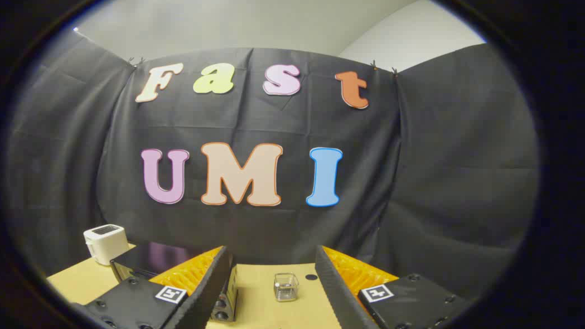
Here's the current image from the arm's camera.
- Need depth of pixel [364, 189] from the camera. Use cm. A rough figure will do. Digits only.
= 86
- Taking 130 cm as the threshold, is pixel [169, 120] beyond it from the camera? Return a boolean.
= false
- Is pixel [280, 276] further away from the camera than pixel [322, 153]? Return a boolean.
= false
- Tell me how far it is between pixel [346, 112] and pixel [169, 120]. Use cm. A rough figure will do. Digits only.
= 93
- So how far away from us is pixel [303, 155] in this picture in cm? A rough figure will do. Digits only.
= 84
